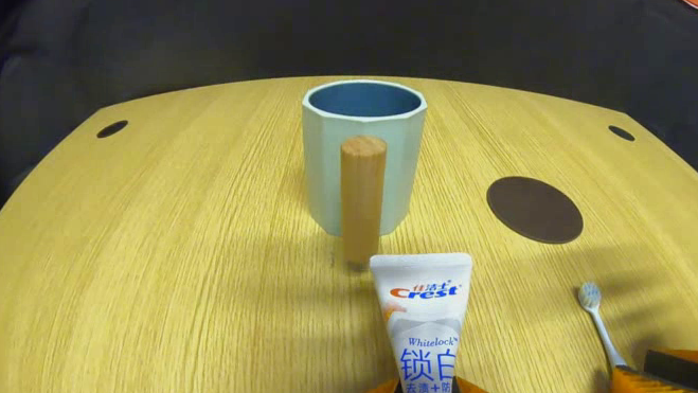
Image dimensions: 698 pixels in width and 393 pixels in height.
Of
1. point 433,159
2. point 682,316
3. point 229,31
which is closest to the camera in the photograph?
point 682,316

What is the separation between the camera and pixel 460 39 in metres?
0.48

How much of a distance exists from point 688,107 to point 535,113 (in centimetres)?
40.3

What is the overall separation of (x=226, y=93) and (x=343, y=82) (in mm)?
346

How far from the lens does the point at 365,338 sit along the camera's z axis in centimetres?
19.0

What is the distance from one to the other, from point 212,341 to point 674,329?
361 mm

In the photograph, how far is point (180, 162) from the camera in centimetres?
36.4

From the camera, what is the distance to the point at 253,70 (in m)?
0.54

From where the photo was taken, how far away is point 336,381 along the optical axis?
167 millimetres

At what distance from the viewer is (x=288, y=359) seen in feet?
0.59

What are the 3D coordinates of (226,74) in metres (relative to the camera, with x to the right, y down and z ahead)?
(-0.226, -0.248, 0.541)

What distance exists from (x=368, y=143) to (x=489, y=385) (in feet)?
0.56

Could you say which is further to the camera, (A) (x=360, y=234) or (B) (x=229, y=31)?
(B) (x=229, y=31)

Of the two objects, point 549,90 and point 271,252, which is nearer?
point 271,252

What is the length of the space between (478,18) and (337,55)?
23.4cm

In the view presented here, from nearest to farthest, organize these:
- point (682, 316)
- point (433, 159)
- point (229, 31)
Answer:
point (682, 316)
point (433, 159)
point (229, 31)

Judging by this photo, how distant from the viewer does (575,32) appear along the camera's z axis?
1.421 ft

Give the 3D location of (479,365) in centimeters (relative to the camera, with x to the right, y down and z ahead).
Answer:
(7.5, 11.4, 16.7)

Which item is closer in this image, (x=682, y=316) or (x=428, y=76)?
(x=682, y=316)

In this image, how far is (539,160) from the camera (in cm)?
35.7

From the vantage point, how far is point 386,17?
0.47 metres

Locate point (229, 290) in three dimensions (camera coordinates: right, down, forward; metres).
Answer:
(-0.088, 0.071, 0.224)

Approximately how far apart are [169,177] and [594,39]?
0.69 m
